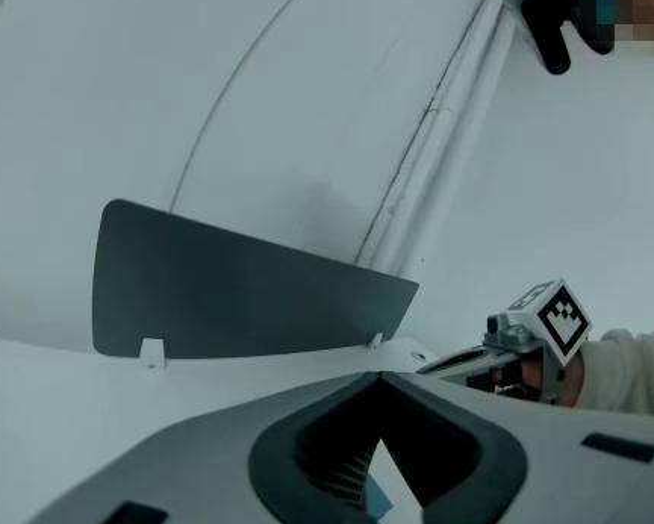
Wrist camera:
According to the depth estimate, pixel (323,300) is 51.5 cm from the camera.
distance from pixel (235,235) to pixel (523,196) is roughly 98.2 cm
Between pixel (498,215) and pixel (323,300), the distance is 75.9 cm.
